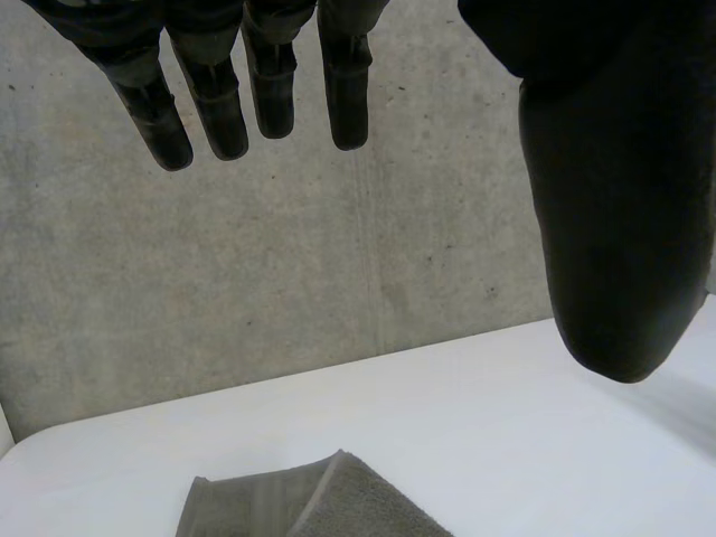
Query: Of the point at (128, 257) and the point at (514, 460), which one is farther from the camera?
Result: point at (128, 257)
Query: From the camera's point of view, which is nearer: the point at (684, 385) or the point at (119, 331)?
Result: point at (684, 385)
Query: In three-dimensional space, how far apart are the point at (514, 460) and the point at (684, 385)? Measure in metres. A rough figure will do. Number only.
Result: 0.27
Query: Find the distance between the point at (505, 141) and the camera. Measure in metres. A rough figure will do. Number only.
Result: 0.73
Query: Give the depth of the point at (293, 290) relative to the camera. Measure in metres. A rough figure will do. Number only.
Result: 0.70
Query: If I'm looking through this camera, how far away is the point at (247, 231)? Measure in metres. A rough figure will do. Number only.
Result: 0.66
